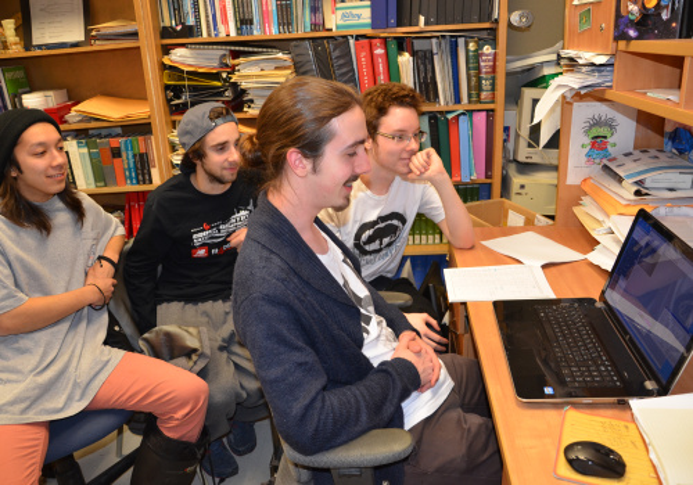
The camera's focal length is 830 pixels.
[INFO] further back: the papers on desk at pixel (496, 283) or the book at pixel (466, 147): book
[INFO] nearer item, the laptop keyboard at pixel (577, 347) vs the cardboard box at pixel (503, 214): laptop keyboard
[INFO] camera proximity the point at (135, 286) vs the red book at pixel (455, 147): point at (135, 286)
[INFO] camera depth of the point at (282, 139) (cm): 186
